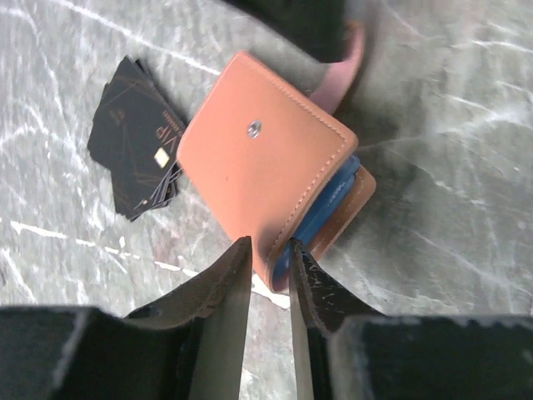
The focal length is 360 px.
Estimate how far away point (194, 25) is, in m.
0.224
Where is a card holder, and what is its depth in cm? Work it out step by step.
Position in the image: (264, 149)
Endpoints: (221, 224), (309, 100)
Apparent size = √((309 - 221)² + (224 - 100)²) = 152 px
Real size ≈ 7.0 cm
Distance = focal length · real size / apparent size = 360 · 7.0 / 152 = 16.6 cm
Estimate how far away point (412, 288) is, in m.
0.164
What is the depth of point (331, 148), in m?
0.139
